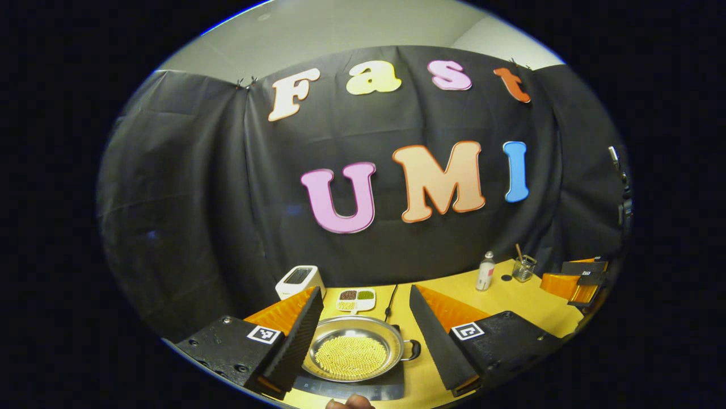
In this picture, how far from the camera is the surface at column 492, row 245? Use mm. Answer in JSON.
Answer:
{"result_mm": 619}
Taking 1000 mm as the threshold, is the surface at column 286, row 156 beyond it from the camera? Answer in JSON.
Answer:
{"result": false}
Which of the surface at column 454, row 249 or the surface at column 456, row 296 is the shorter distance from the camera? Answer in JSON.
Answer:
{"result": "surface at column 456, row 296"}
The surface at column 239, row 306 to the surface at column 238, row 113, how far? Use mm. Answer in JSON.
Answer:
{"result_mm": 1094}
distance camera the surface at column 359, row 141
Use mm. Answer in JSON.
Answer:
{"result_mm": 600}
